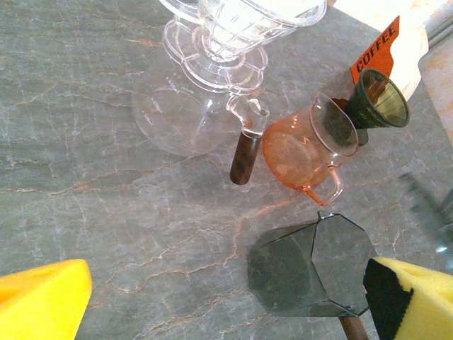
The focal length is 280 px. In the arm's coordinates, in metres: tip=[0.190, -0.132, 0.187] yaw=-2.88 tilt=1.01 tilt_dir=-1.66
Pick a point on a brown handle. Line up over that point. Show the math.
Brown handle: at (352, 326)
Spot straight below the gripper: (129, 295)
Offset right in the image ≈ 0.175 m
Offset up in the image ≈ -0.024 m
Image right, in the arm's axes = (cos(yaw), sin(yaw)) = (cos(-2.88), sin(-2.88)) = (-0.966, -0.259)
Image up, in the arm's axes = (-sin(yaw), cos(yaw)) = (0.259, -0.966)
Move = offset right × image right + offset up × image up = 0.175 × (-0.966, -0.259) + (-0.024) × (0.259, -0.966) = (-0.175, -0.022) m
Goal = tip + move = (0.190, -0.132) + (-0.175, -0.022) = (0.015, -0.154) m
Length of the move = √((-0.175)² + (-0.022)²) = 0.176 m
Already lined up (within 0.02 m)? 0.176 ≥ 0.02, so no
